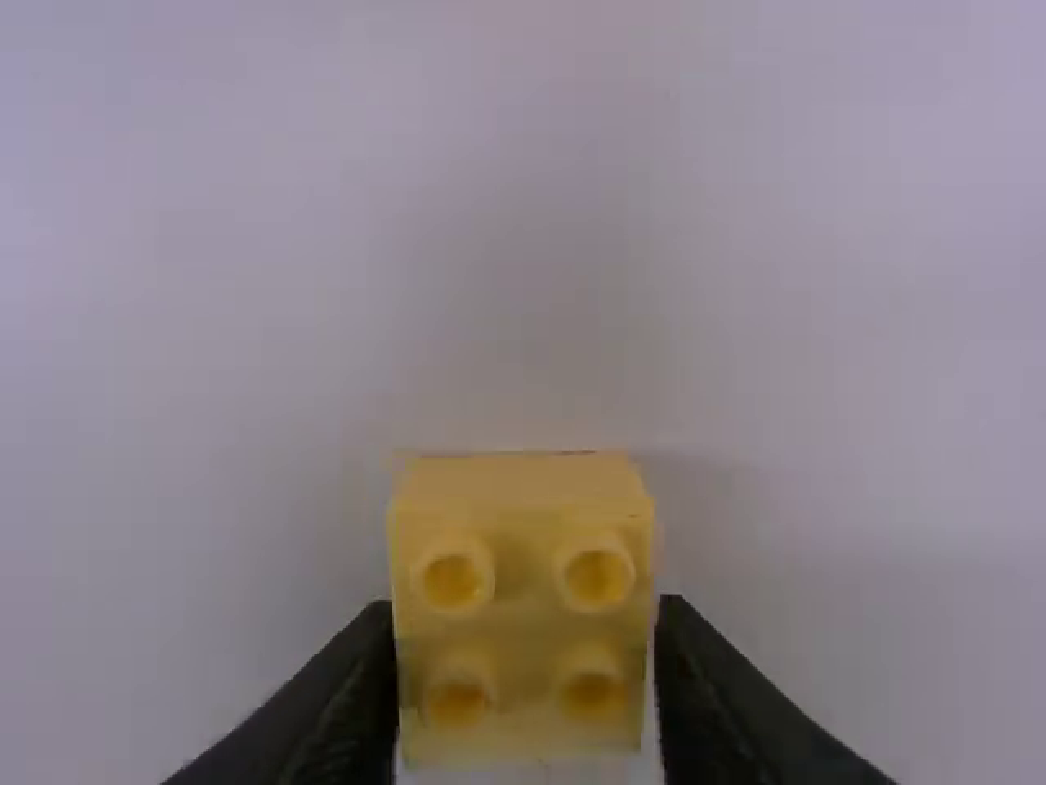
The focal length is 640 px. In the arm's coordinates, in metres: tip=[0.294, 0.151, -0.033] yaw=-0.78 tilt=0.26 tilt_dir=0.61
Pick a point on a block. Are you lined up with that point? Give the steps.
Block: at (520, 568)
Where the gripper would land: (529, 635)
Gap right in the picture ≈ -0.001 m
Gap up in the picture ≈ 0.018 m
Picture right, in the arm's axes = (cos(yaw), sin(yaw)) = (cos(-0.78), sin(-0.78)) = (0.711, -0.703)
Picture up, in the arm's axes = (-sin(yaw), cos(yaw)) = (0.703, 0.711)
Move = gap right * picture right + gap up * picture up = -0.001 * (0.711, -0.703) + 0.018 * (0.703, 0.711) = (0.012, 0.014) m
Goal = tip + move = (0.294, 0.151) + (0.012, 0.014) = (0.306, 0.165) m
Distance to move = sqrt(0.012^2 + 0.014^2) = 0.018 m
Lined up (within 0.02 m)? 0.018 < 0.02, so yes
